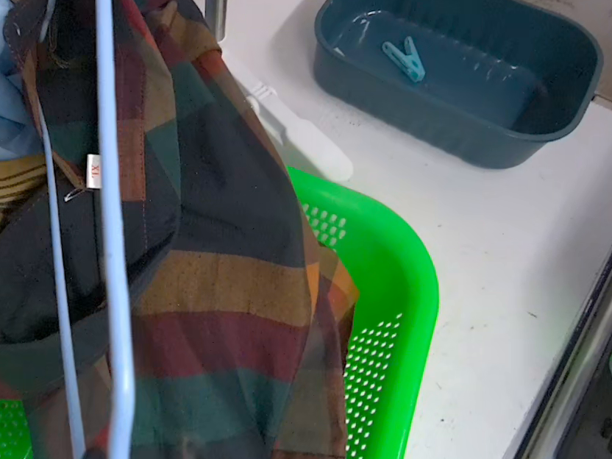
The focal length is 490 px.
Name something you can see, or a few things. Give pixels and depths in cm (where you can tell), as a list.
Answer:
- hanger (109, 228)
- green basket (418, 289): 38.0 cm
- dark tub (462, 136): 53.0 cm

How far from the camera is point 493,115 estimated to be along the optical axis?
59.5 centimetres

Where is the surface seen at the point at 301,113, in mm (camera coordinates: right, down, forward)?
(-9, -117, 553)

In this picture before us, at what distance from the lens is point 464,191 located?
54.6cm

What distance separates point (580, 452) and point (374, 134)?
28.9 centimetres

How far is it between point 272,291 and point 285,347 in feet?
0.110

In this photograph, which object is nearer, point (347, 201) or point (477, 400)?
point (347, 201)

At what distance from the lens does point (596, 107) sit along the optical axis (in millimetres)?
623

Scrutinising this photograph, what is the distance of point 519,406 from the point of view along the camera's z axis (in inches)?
18.39

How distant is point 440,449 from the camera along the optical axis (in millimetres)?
438

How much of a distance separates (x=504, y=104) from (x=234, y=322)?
0.425 metres

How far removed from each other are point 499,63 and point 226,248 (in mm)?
446

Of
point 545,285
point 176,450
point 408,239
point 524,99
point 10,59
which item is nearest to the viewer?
point 10,59

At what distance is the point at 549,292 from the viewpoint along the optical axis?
1.695 feet

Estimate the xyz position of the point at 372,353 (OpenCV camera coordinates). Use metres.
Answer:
(0.040, 0.081, 0.389)

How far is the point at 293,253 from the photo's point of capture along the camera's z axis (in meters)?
0.316

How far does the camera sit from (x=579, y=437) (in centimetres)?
45.7

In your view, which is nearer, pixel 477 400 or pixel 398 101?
pixel 477 400
